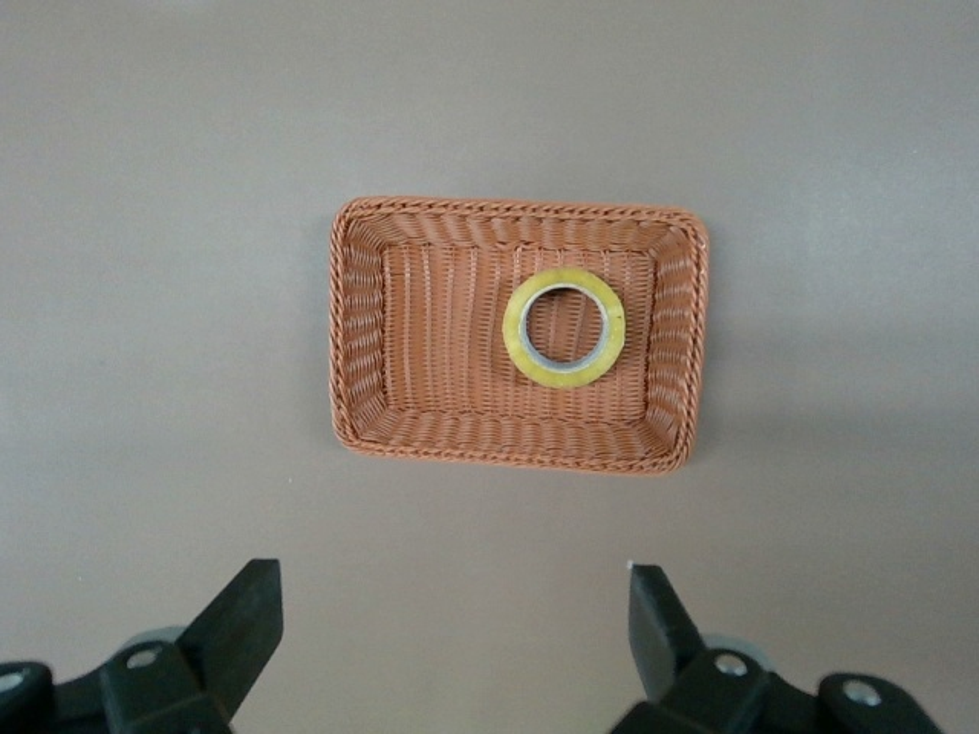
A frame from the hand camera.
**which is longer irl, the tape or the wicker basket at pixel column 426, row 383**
wicker basket

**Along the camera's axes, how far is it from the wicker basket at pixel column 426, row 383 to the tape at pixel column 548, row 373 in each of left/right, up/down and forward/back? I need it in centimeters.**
right: 12.2 / up: 1.0 / back: 5.9

